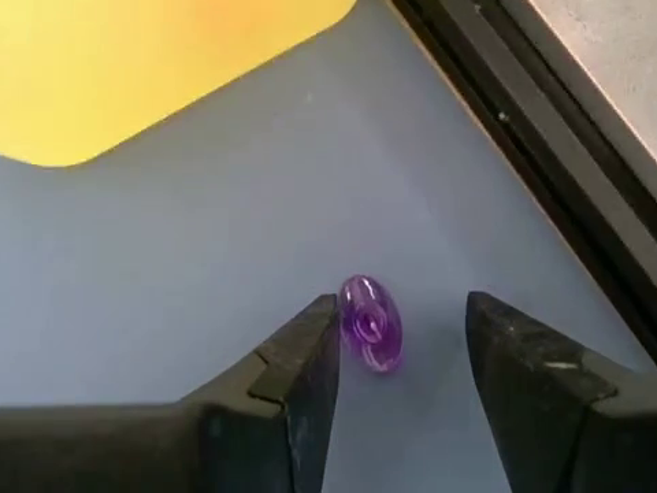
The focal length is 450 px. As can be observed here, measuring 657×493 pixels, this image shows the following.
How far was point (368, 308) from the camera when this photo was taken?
11.3 cm

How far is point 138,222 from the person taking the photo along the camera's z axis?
0.124 m

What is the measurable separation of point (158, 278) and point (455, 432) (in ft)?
0.281

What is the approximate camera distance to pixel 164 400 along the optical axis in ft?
0.376

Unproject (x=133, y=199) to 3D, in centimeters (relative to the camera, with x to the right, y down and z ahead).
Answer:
(-5.3, -1.3, 12.5)

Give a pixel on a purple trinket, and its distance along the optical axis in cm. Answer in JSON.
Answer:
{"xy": [372, 325], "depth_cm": 11.2}

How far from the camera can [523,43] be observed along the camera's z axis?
0.367ft

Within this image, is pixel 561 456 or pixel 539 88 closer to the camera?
pixel 561 456

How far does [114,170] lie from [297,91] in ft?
0.182

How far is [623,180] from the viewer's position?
10.4cm

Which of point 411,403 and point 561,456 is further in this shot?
point 411,403

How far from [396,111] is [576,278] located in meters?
0.067

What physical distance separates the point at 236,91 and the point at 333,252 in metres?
0.055

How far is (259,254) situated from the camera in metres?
0.120

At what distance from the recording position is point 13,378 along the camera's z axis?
0.386ft

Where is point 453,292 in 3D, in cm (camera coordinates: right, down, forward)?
(3.3, 1.2, 11.5)

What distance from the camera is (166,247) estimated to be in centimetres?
12.2

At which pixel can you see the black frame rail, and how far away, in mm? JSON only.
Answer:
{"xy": [565, 206], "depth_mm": 113}

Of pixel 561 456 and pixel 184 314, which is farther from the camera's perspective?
pixel 184 314
